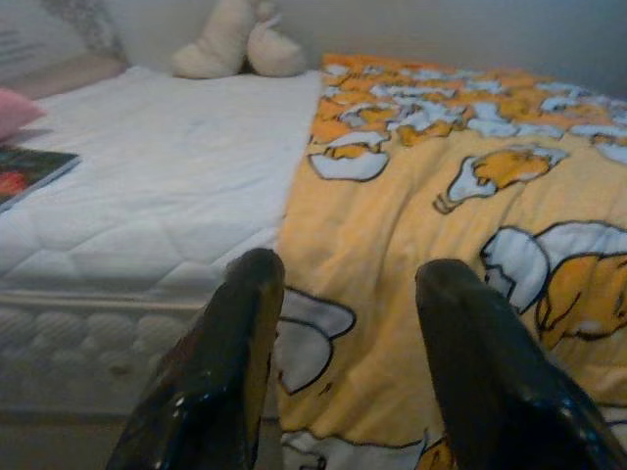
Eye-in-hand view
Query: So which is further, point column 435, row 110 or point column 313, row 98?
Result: point column 313, row 98
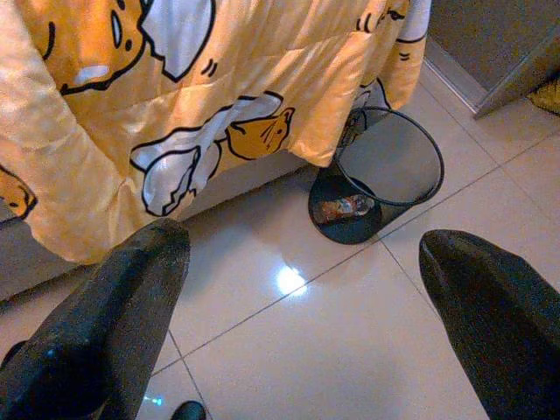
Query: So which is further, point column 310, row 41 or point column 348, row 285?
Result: point column 348, row 285
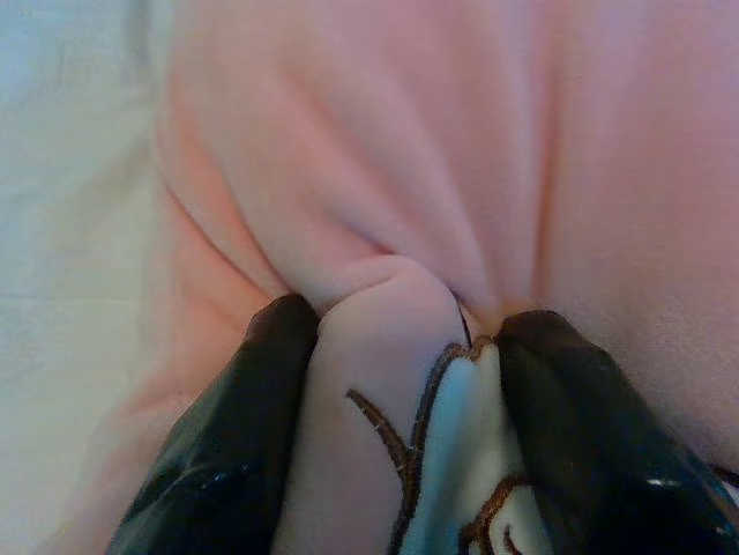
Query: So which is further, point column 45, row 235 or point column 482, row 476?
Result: point column 45, row 235
